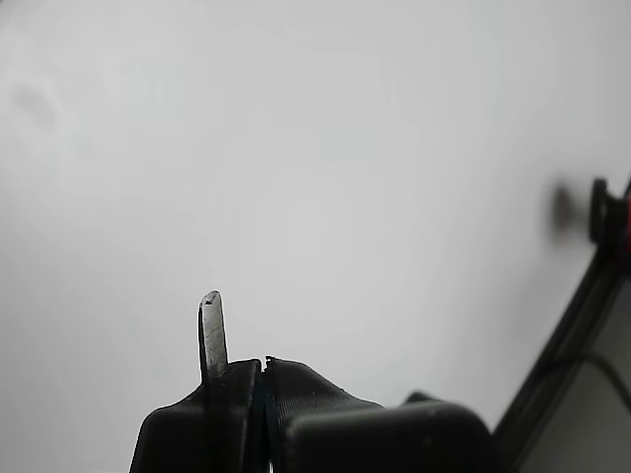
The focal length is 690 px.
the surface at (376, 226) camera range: 36 centimetres
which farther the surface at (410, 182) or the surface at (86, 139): the surface at (410, 182)
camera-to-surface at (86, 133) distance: 27 centimetres
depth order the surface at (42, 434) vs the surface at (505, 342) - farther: the surface at (505, 342)
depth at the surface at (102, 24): 26 centimetres
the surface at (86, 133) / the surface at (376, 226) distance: 16 centimetres
